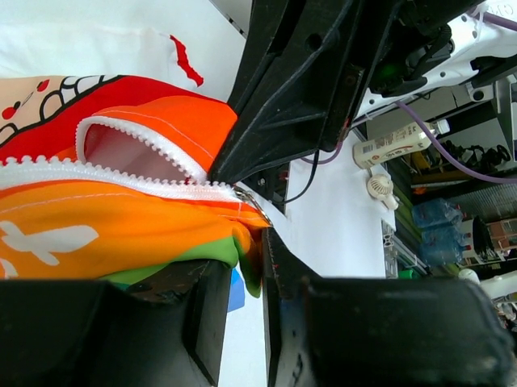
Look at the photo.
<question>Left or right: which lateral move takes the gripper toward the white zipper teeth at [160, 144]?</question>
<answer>left</answer>
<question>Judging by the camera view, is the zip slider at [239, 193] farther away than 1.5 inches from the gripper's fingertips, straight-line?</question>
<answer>no</answer>
